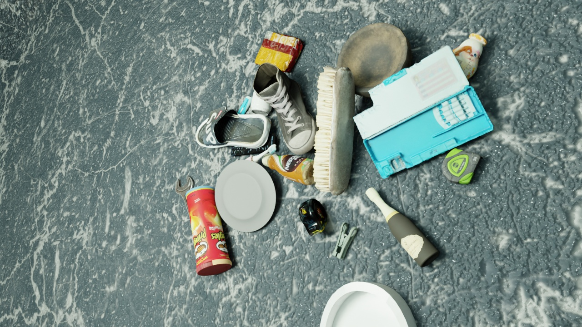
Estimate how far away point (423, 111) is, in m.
0.79
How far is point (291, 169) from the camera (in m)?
0.96
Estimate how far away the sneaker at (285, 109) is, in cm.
98.5
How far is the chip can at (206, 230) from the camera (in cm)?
106.3
